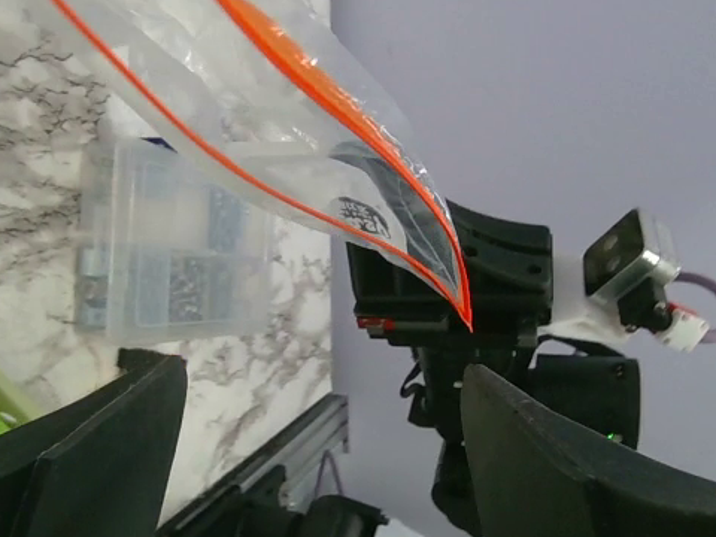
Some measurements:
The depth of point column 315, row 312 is 30 in.
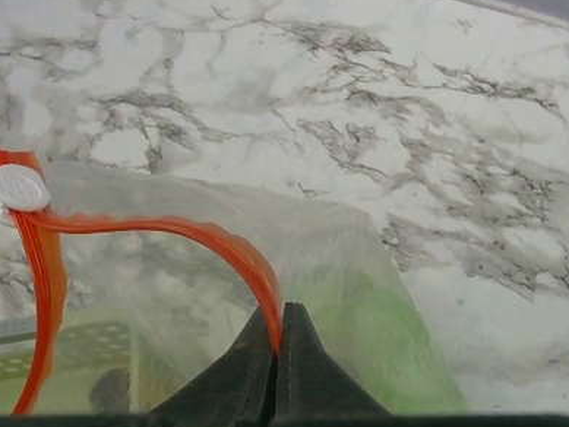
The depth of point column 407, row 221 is 17 in.
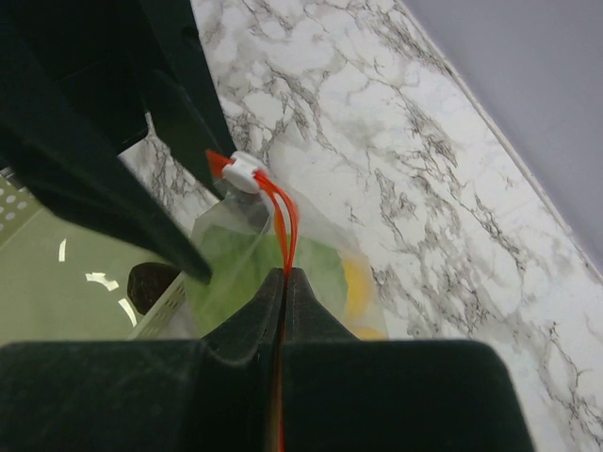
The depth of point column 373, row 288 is 16 in.
